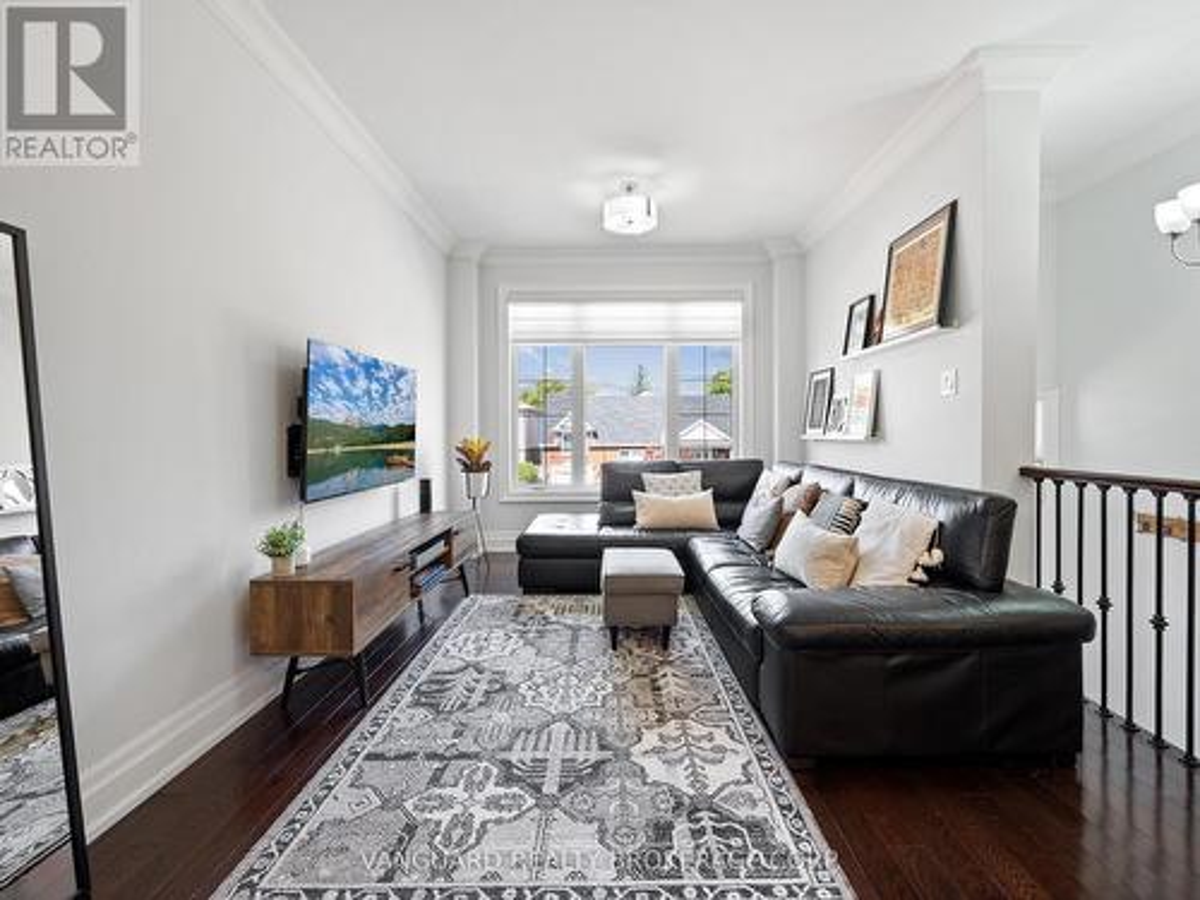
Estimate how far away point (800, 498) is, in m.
3.75
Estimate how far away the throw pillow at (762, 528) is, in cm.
384.0
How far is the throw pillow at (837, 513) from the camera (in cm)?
311.7
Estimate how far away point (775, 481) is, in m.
4.29
